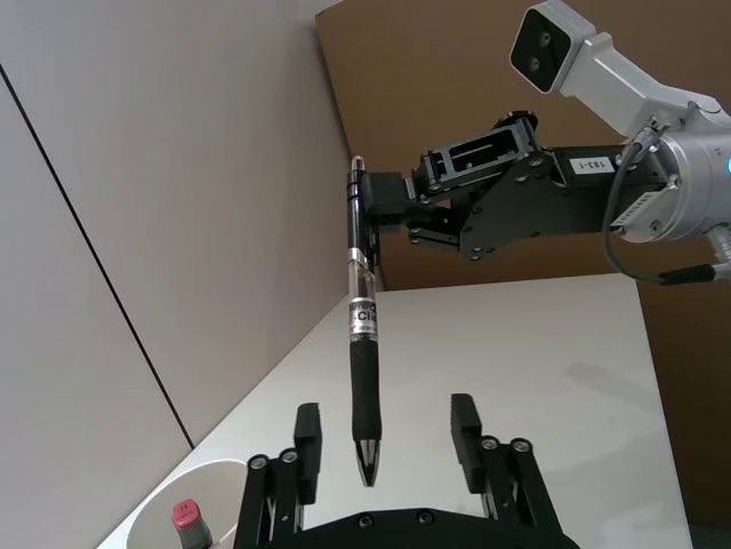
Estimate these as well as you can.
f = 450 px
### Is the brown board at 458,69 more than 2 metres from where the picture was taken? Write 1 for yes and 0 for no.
0

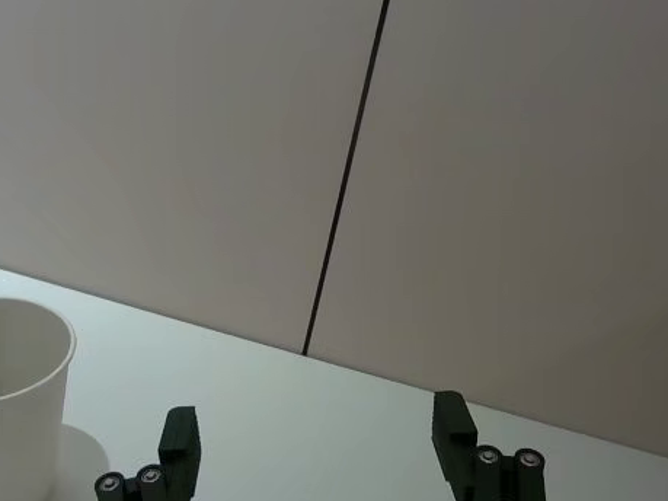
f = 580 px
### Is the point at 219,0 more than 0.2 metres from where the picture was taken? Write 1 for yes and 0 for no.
1

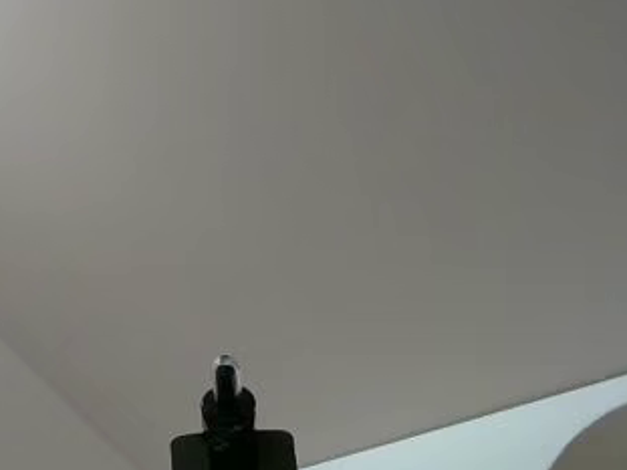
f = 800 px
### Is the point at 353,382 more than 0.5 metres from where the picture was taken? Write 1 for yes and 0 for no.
1

